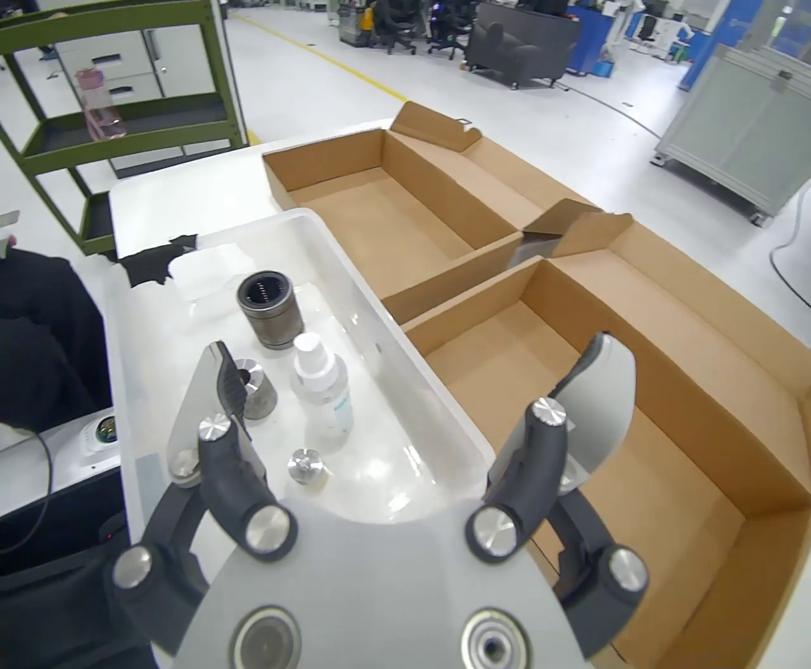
Not the length, the width: how wide is the dark cylindrical bearing? Use cm. Reply in plain English. roughly 4.8 centimetres
length the dark cylindrical bearing please
Use cm. Reply in plain English. My estimate is 7.9 centimetres.
distance from the small white spray bottle at (323,392) to the green shelf cart at (127,120)? Use cm. Reply in plain English. roughly 148.9 centimetres
